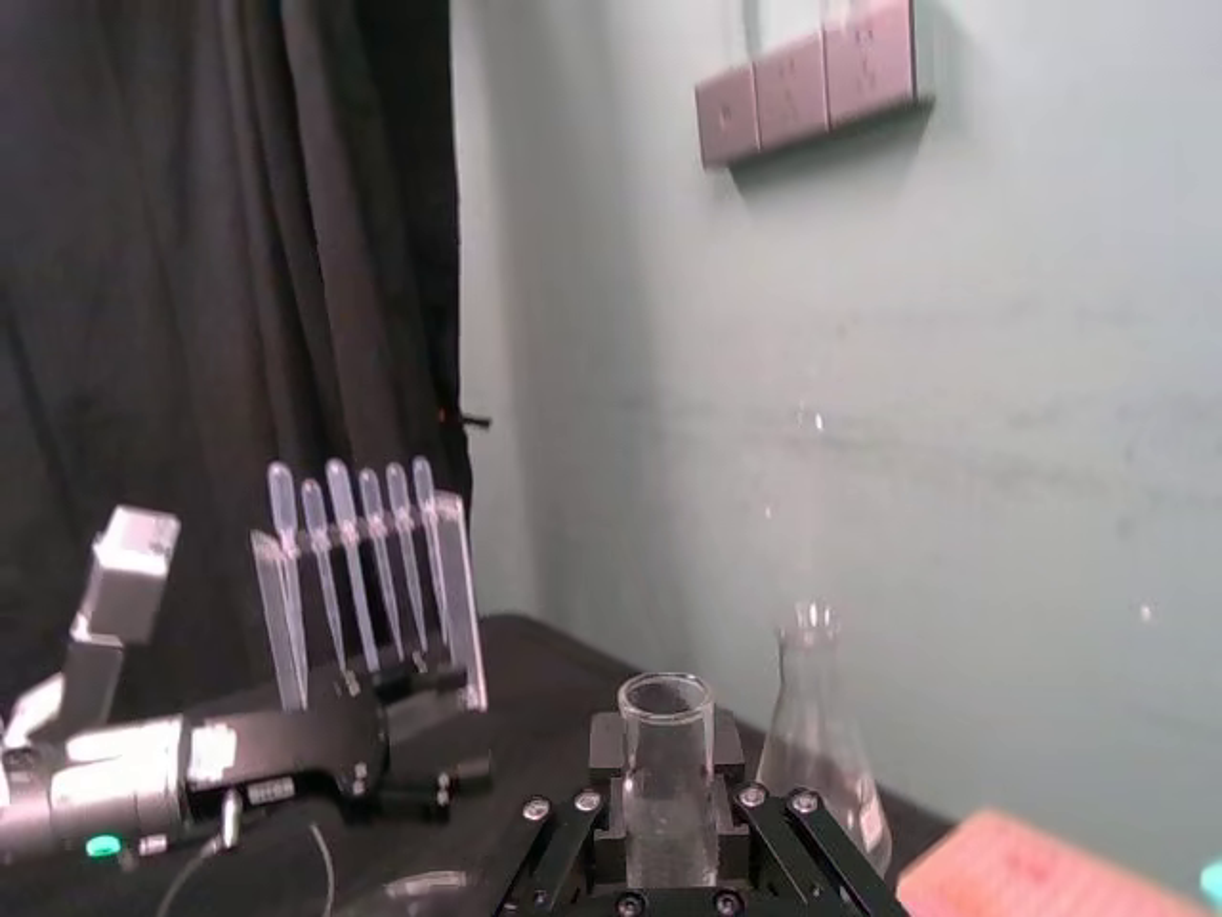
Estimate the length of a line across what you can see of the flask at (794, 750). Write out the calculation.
Real size ≈ 6.0 cm
Endpoints: (760, 759), (858, 735)
Apparent size = √((858 - 760)² + (759 - 735)²) = 101 px
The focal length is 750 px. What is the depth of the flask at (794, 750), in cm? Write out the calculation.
Depth = focal length × real size / apparent size = 750 × 6.0 / 101 = 44.6 cm
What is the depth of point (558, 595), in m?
1.41
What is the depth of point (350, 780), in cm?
38.5
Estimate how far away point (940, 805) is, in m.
0.81
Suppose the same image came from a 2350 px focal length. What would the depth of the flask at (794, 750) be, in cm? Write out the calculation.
Depth = focal length × real size / apparent size = 2350 × 6.0 / 101 = 139.6 cm
